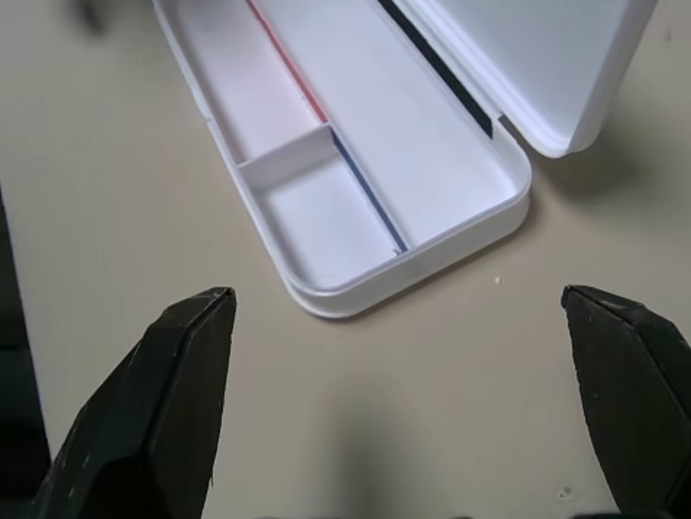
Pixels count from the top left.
Estimate the distance between the camera and pixel (51, 373). Answer: Roughly 19.0 centimeters.
What's the 3D distance pixel (593, 44) to pixel (599, 202)? Answer: Roughly 5.9 centimeters.
What's the distance from my viewpoint to pixel (593, 44)? Answer: Roughly 14.0 centimeters.
Check if pixel (174, 41) is closer to camera than pixel (232, 395). (Y/N) Answer: N.
How far back from the lens is pixel (599, 202)? Answer: Roughly 18.4 centimeters.
Check whether the distance from the camera to pixel (417, 183) is below 10 centimeters. (Y/N) Answer: N.
Pixel (68, 289) — depth? Answer: Roughly 20.4 centimeters.
